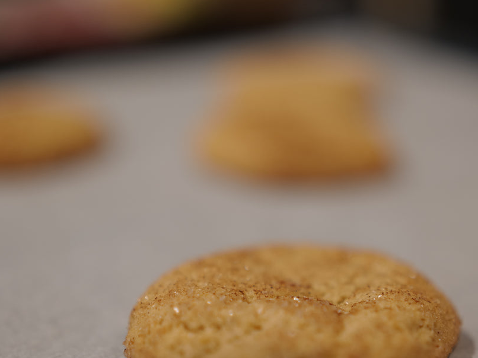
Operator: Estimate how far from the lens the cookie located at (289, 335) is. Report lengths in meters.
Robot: 0.199 m
